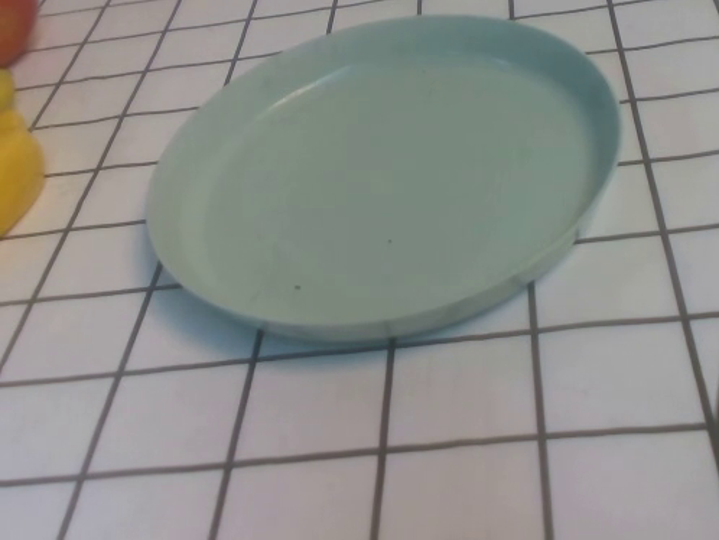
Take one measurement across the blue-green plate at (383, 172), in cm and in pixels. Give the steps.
Real size ≈ 19.6 cm
Opposite edges: (155, 250), (618, 111)
Size in pixels = sqrt((618 - 155)^2 + (250 - 111)^2) = 483 px
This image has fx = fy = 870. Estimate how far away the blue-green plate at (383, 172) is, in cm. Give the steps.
Depth = focal length * real size / size in pixels = 870 * 19.6 / 483 = 35.3 cm
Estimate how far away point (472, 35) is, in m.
0.433
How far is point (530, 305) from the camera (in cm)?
32.0
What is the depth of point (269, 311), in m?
0.329
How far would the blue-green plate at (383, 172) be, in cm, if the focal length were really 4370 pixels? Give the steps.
Depth = focal length * real size / size in pixels = 4370 * 19.6 / 483 = 177.3 cm
